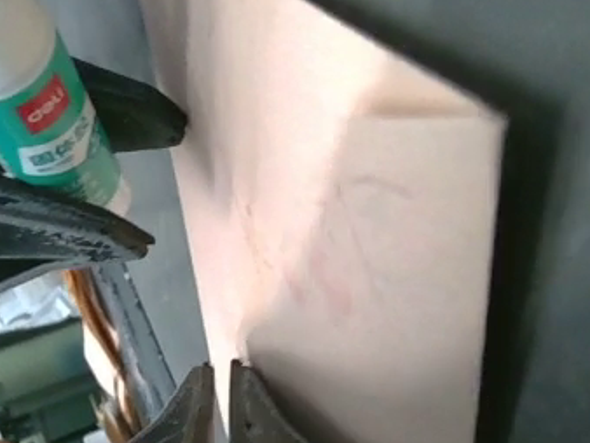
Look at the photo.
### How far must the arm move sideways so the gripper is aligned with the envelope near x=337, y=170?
0.6 inches right

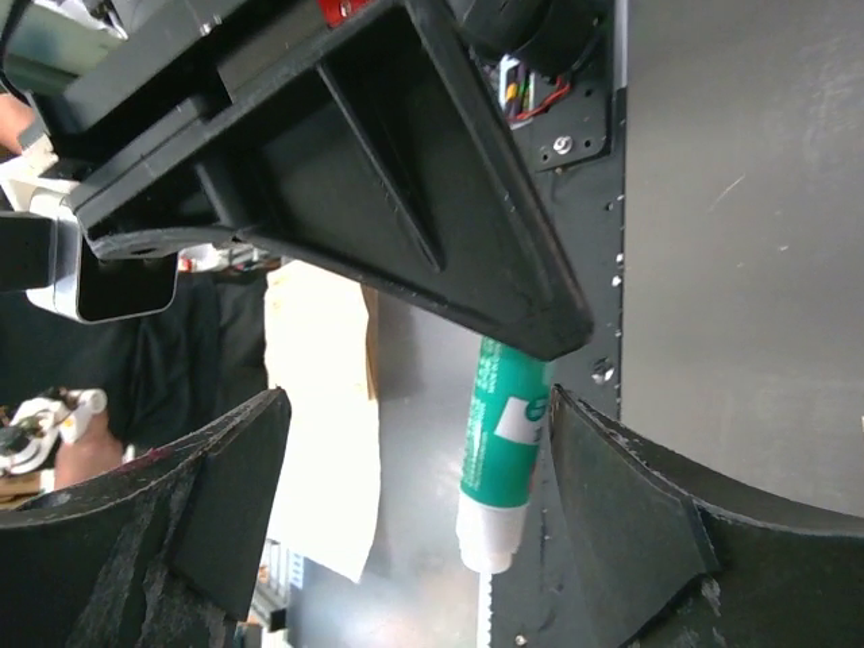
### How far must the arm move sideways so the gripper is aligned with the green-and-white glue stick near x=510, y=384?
0.9 inches right

